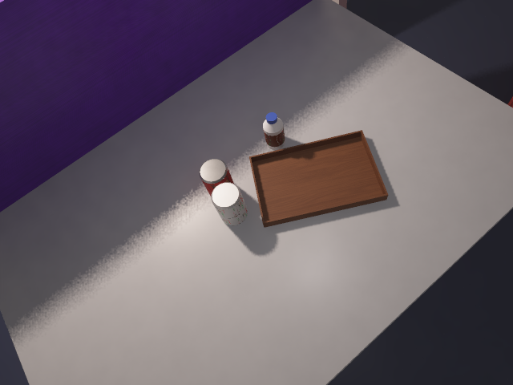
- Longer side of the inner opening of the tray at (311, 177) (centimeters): 31.3 cm
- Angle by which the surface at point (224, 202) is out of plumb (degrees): 89 deg
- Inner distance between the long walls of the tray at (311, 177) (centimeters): 19.9 cm
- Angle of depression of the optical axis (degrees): 61 deg
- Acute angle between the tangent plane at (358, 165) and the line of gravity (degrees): 90 deg
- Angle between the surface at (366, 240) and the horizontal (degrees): 0 deg
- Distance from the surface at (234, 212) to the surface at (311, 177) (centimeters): 24.2 cm
